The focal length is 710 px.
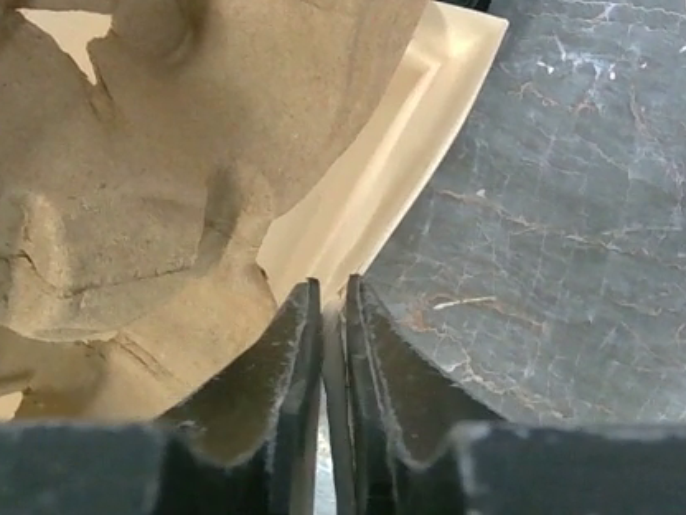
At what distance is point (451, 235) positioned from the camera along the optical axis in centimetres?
38.9

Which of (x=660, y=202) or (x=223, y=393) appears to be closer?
(x=223, y=393)

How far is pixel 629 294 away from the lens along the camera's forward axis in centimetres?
35.3

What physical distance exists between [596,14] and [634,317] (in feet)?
0.52

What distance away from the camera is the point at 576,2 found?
371 mm

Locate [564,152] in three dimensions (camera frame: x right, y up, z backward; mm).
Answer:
(116, 55, -369)

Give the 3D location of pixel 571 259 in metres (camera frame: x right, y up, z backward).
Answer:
(0.117, -0.001, -0.364)

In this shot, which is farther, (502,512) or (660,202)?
(660,202)

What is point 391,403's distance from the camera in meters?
0.09

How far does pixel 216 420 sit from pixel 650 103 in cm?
33.6

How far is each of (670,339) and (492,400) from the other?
9.2 cm

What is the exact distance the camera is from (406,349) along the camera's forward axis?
0.10 meters

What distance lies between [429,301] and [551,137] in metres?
0.11

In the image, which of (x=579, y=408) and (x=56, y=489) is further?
(x=579, y=408)

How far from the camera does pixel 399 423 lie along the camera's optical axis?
0.08 m

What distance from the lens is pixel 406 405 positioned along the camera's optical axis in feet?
0.28

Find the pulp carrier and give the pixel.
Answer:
[91, 66]

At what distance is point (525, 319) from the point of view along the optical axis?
372 mm
